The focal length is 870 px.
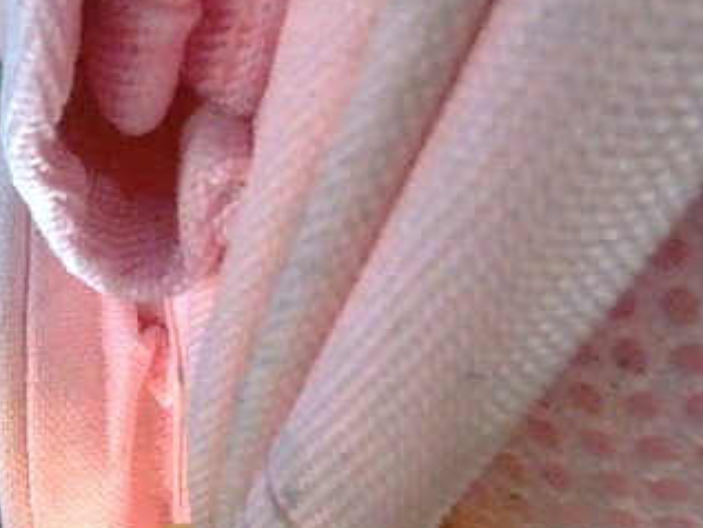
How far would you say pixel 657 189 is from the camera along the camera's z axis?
2.11 inches

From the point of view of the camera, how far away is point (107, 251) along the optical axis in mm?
80

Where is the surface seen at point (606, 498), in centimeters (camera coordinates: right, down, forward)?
(1.9, 1.8, 6.9)

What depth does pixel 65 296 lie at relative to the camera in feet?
0.338

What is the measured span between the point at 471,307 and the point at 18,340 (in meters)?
0.069

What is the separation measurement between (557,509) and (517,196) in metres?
0.030

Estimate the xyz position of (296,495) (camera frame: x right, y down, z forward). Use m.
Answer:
(-0.004, 0.016, 0.060)

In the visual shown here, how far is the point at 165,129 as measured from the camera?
79 millimetres

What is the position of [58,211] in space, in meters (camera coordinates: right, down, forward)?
(-0.027, -0.005, 0.077)

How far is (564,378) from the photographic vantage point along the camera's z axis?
0.066 meters

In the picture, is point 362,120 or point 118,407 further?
point 118,407

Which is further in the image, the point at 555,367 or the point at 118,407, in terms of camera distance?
the point at 118,407

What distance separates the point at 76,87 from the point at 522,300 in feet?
0.144

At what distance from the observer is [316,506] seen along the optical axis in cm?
5.9

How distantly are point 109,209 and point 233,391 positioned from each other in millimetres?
24

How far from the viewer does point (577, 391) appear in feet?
0.215

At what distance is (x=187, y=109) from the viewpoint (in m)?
0.079

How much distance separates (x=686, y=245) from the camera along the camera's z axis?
0.060 metres

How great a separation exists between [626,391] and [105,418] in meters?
0.069

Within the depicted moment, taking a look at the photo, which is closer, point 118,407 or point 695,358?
point 695,358
